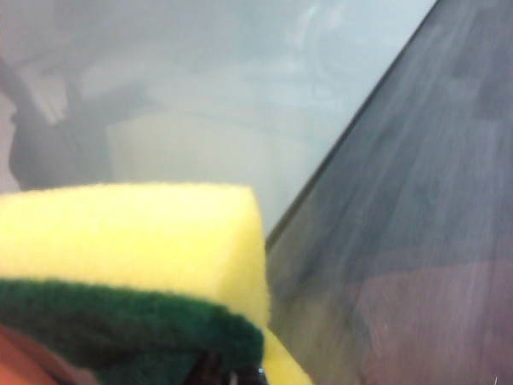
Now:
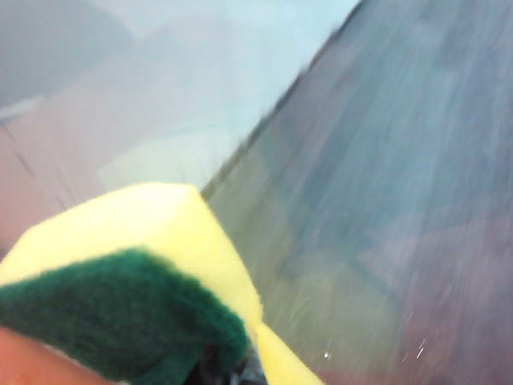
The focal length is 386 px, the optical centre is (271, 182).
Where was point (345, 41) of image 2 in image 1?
[381, 101]
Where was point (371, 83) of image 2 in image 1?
[412, 139]
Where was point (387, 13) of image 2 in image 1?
[420, 71]
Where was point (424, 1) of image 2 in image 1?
[455, 56]
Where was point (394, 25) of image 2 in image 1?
[428, 81]
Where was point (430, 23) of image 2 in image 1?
[464, 76]
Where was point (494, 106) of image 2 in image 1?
out of view
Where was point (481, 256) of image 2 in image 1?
out of view
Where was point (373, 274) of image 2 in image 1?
[438, 339]
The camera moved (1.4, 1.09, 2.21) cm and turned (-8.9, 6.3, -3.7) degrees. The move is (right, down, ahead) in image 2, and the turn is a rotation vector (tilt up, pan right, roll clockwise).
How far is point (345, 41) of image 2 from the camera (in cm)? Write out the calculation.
Same point in image 1: (381, 101)
Lens distortion: small
Without the rotation = (381, 101) rotated by (8.9, -6.3, 3.7) degrees = (347, 45)
Disparity in y = 45 - 41 = 4 px, too small to triangulate
Depth ~ 204.0 cm
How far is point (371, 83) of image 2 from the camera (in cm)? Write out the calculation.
Same point in image 1: (412, 139)
Lens distortion: small
Without the rotation = (412, 139) rotated by (8.9, -6.3, 3.7) degrees = (373, 87)
Disparity in y = 87 - 83 = 4 px, too small to triangulate
Depth ~ 176.2 cm
